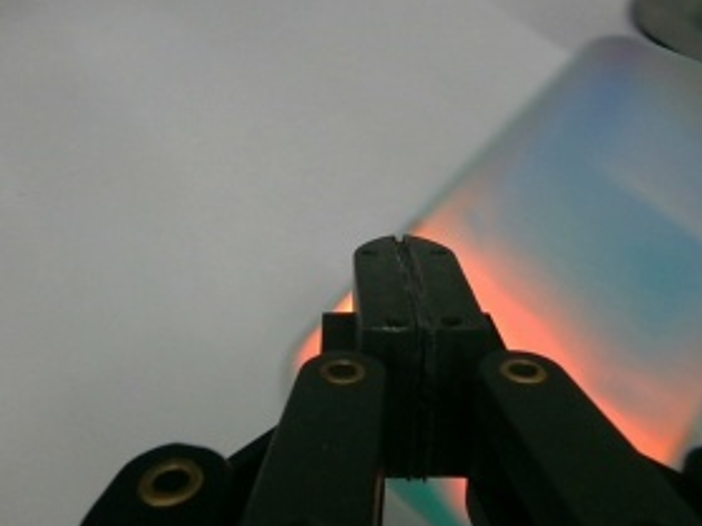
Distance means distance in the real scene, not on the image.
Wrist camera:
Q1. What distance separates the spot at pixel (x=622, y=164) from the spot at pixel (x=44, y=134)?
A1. 17.1 cm.

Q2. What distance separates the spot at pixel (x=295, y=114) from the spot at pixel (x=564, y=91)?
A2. 8.2 cm.

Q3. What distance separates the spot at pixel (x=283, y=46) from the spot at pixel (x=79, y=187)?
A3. 7.8 cm.

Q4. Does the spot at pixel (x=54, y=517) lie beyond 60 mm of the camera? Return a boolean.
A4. True

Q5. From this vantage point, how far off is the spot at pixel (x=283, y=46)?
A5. 17.9 cm.

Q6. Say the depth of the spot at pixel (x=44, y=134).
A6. 16.6 cm.

